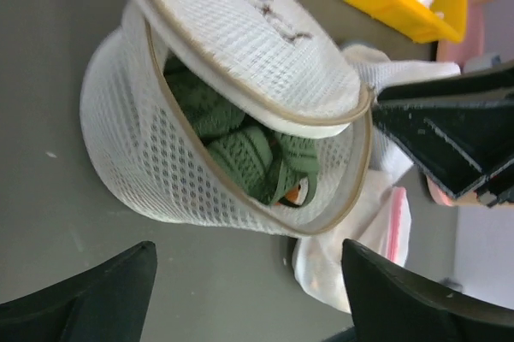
distance from fingertips to the laundry bag seen at (x=260, y=51): 8.9 cm
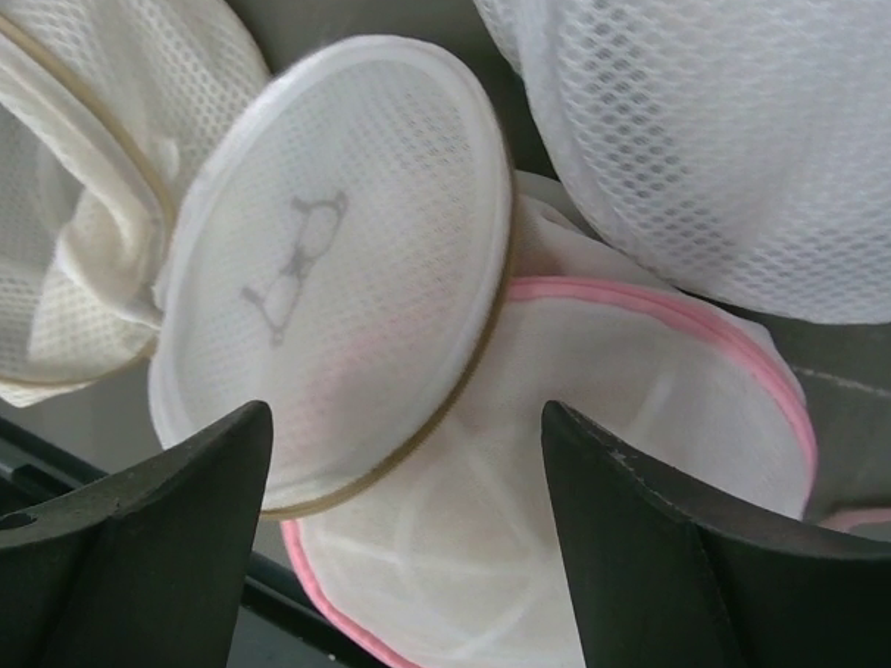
distance from fingertips to the bag seen at (x=99, y=87): 19.0 cm
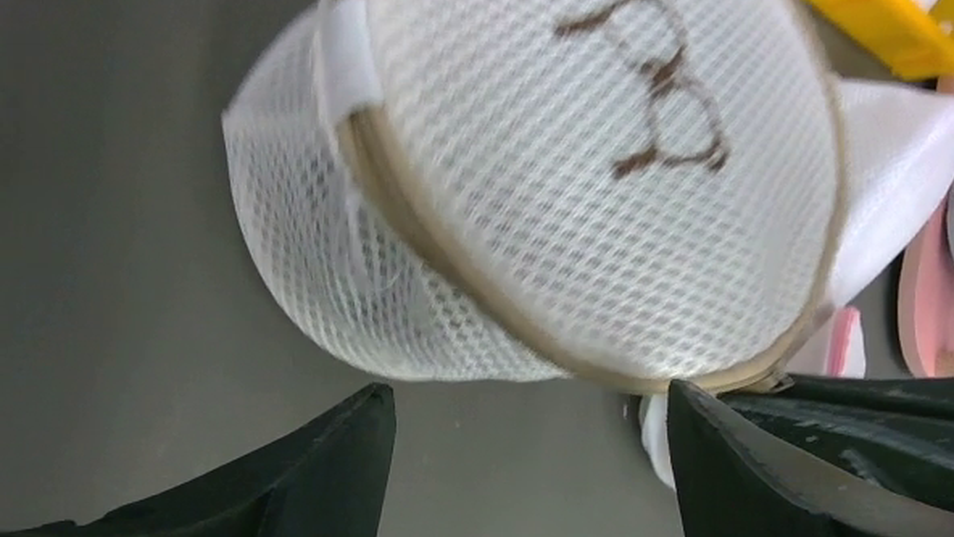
distance from fingertips to the laundry bag seen at (x=532, y=154): 5.6 cm
